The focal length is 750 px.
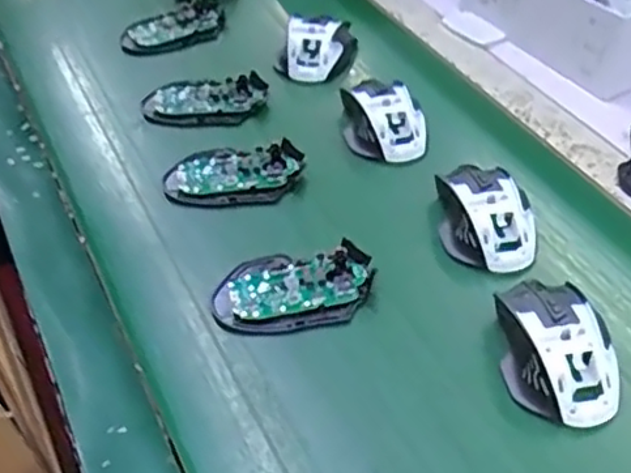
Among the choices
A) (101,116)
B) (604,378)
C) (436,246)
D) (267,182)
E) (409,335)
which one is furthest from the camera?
(101,116)

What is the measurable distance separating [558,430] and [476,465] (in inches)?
2.37

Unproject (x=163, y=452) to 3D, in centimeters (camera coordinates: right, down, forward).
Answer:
(-9.3, 13.4, 47.0)

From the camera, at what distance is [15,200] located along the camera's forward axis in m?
0.650

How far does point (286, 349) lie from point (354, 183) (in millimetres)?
183

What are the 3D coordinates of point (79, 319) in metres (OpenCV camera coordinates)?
(-0.171, 0.061, 0.563)

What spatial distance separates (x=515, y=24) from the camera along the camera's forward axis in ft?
2.624

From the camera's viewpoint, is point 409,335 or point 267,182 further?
point 267,182

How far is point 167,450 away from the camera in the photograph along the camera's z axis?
0.470 metres

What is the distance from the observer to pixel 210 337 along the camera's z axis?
525 millimetres

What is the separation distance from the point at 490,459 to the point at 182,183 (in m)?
0.345

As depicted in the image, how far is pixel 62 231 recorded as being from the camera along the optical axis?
0.634 metres

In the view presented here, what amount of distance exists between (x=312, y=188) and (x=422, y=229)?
0.103m

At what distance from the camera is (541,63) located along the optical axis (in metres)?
0.791

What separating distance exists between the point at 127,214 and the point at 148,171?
0.181ft

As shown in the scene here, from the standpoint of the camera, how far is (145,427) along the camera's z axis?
0.483 meters

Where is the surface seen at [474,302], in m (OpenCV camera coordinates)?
(0.117, 0.048, 0.537)

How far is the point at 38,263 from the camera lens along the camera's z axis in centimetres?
60.2

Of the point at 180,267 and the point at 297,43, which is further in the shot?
the point at 297,43

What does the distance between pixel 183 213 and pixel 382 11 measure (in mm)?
412

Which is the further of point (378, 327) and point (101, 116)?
point (101, 116)

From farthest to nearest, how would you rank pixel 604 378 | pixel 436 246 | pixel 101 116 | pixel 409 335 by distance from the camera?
pixel 101 116 > pixel 436 246 > pixel 409 335 > pixel 604 378

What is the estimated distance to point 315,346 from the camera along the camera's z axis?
20.37 inches
